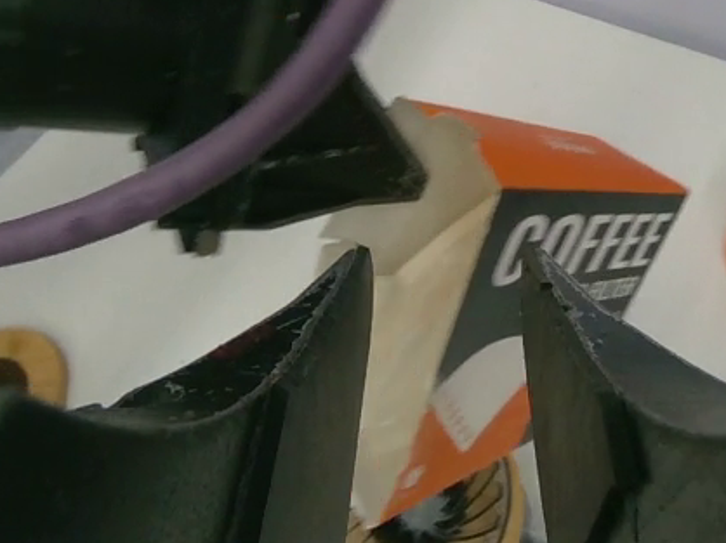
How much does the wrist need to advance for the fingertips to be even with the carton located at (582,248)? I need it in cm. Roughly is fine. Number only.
6
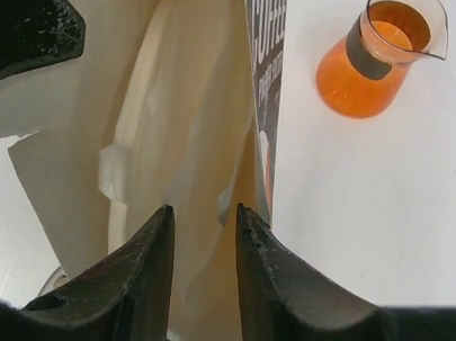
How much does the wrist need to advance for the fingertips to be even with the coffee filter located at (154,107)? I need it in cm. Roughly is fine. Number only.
3
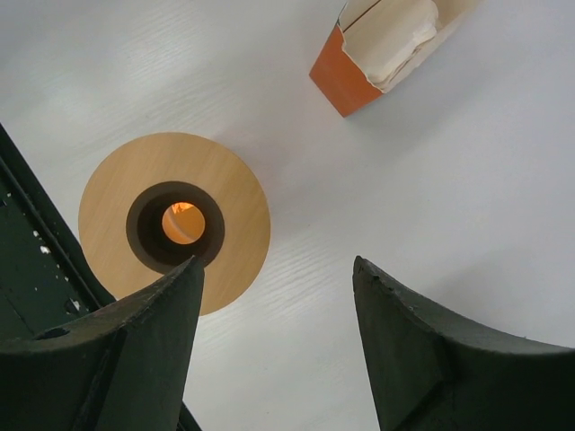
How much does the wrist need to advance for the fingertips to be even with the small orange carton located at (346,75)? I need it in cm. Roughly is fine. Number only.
17
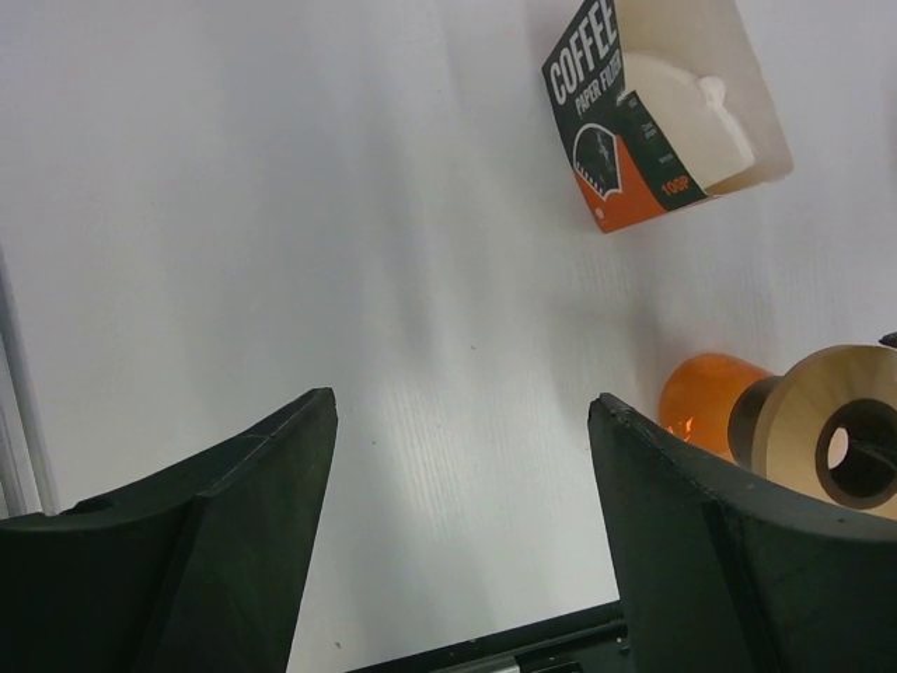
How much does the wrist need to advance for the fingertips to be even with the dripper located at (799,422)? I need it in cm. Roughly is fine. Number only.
7
